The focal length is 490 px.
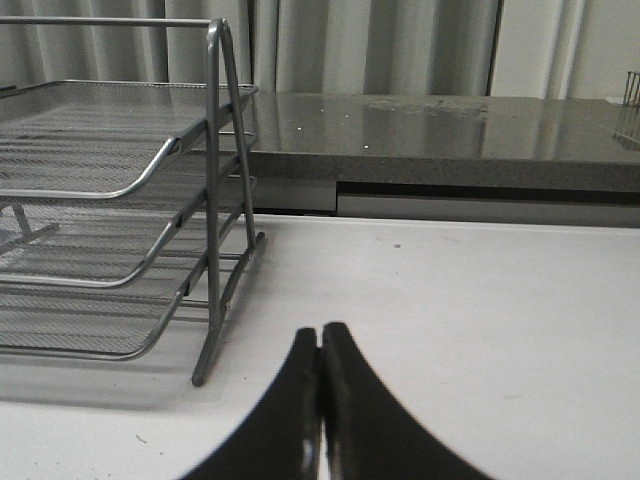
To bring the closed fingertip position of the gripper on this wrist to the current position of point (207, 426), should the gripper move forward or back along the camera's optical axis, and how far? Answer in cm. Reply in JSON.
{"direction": "forward", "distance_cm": 23.6}

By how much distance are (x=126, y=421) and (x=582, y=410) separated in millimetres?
335

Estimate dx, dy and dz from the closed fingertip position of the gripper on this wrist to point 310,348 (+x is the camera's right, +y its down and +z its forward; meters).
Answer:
(-0.004, -0.008, -0.017)

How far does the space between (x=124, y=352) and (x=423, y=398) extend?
8.86 inches

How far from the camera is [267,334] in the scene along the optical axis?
0.453 meters

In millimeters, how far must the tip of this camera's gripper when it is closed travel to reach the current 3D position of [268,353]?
323

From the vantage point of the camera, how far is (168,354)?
0.425 metres

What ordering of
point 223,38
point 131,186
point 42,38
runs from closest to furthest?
point 131,186
point 223,38
point 42,38

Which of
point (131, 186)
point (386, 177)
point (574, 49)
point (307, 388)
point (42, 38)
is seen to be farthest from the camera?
point (42, 38)

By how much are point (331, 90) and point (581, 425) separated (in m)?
1.026

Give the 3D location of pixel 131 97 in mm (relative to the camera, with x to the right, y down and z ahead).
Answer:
(-236, -167, 632)

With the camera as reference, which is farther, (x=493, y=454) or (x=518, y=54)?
(x=518, y=54)

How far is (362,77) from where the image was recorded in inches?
46.76

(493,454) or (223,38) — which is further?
(223,38)

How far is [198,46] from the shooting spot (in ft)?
3.994

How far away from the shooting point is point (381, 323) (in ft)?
1.544

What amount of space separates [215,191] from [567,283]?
1.295 ft

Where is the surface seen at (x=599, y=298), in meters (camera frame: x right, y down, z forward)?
(0.294, 0.073, 0.518)

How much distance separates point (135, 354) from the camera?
35.3 centimetres

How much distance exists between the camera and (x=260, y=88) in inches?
48.25

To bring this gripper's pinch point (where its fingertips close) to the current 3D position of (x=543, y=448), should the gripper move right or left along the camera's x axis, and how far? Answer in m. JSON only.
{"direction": "right", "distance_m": 0.151}

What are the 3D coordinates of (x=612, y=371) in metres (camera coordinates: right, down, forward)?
(0.244, 0.118, 0.410)

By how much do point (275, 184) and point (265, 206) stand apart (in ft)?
0.127

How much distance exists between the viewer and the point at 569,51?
1.103 m

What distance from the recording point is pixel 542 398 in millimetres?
381

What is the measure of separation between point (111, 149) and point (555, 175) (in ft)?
1.756

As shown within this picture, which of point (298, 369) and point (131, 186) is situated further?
point (131, 186)
